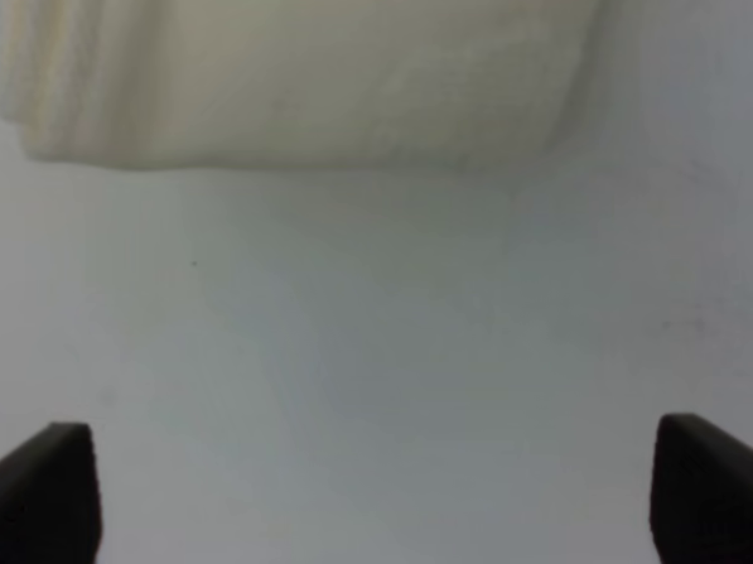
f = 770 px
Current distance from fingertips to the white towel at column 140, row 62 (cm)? 7.2
